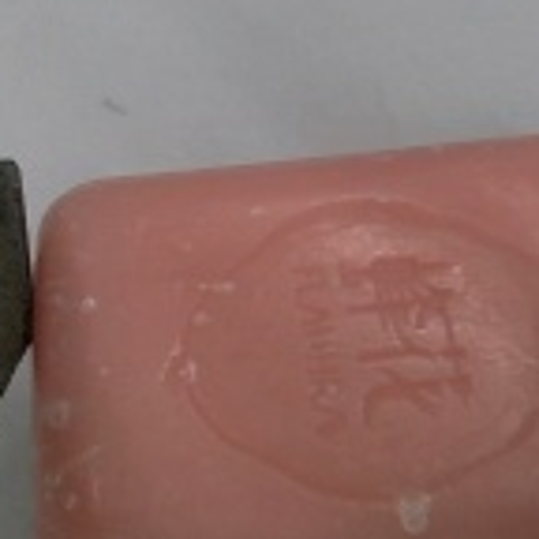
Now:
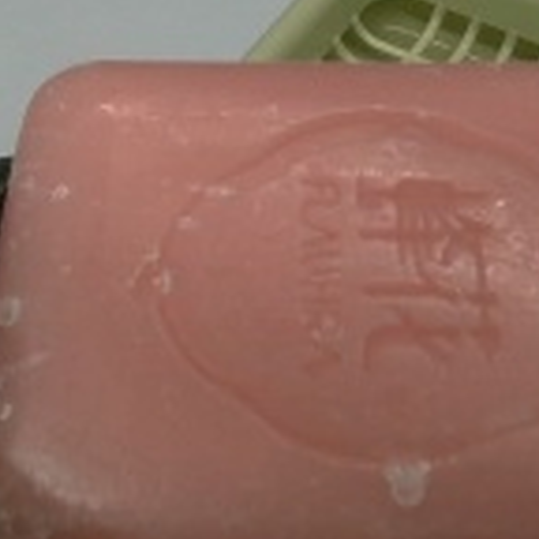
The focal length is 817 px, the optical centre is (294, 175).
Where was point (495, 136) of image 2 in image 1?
moved
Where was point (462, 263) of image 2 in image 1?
moved
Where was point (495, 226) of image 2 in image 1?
moved
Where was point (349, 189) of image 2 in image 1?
moved
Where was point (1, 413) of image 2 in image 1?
moved
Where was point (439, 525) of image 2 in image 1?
moved
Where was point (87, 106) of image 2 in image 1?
moved
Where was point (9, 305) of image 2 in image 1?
moved
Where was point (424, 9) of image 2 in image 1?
out of view
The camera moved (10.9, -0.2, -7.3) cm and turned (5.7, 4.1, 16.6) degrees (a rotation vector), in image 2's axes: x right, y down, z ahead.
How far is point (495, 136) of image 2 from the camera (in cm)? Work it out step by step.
Match in image 1: it moved, so can't triangulate
Depth by eye: about 8.0 cm
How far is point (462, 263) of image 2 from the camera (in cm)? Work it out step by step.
Match in image 1: it moved, so can't triangulate
Depth by eye: about 7.3 cm
